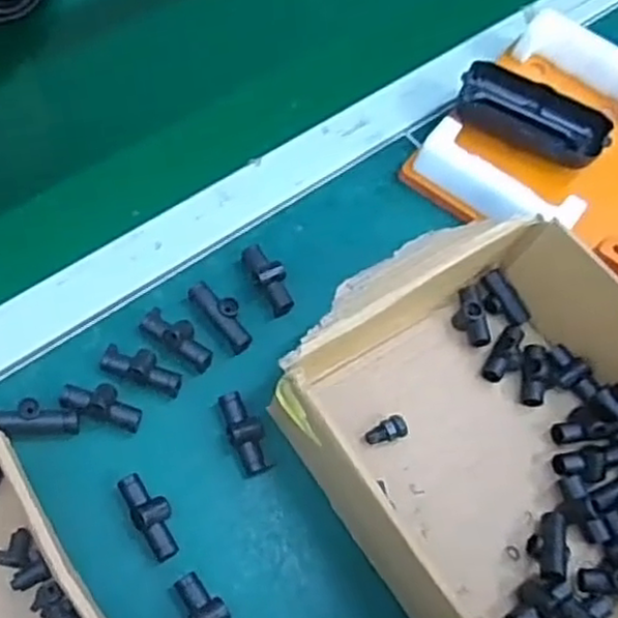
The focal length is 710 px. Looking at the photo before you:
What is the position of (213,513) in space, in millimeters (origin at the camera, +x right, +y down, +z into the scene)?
(-58, 122, 407)

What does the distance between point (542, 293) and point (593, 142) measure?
14.8 centimetres

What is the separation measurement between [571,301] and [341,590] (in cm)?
23.4

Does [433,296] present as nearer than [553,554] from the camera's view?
No

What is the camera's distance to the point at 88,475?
39.3 centimetres

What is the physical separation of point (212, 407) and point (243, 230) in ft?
0.446

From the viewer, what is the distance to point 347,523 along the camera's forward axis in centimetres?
41.6

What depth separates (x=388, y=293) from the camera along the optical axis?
429 mm

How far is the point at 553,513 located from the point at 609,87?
353 millimetres

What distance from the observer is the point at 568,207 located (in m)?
0.530

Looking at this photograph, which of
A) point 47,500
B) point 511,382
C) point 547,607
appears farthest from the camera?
point 511,382

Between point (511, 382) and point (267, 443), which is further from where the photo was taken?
point (511, 382)

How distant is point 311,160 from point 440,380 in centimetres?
18.8

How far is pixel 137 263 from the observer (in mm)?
475

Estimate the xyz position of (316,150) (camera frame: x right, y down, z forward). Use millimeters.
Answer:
(0, -117, 551)

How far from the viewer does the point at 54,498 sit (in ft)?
1.252

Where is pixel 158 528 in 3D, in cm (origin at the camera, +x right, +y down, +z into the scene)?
(-8.5, 12.4, 38.1)

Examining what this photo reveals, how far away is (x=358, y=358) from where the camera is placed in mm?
474

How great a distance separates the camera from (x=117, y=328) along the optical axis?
0.442 meters

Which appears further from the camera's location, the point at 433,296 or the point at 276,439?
the point at 433,296

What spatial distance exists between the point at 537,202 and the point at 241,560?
312 millimetres

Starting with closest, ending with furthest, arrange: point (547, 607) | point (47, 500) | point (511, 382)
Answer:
1. point (47, 500)
2. point (547, 607)
3. point (511, 382)

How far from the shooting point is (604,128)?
0.588 meters
